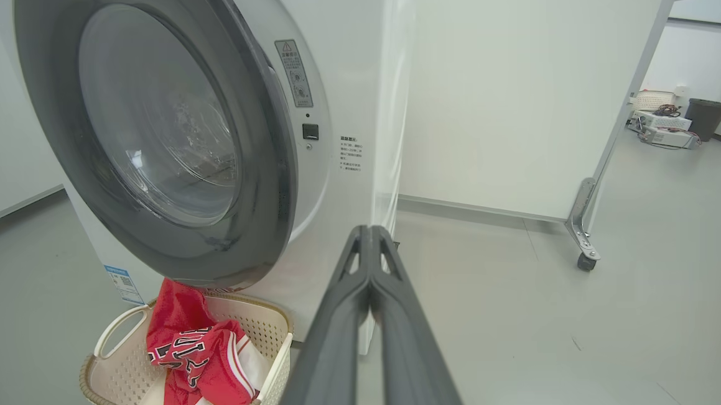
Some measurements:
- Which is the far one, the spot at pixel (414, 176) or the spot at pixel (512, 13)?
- The spot at pixel (414, 176).
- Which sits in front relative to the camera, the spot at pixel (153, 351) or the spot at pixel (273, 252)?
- The spot at pixel (273, 252).
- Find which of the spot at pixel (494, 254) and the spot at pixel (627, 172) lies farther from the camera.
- The spot at pixel (627, 172).
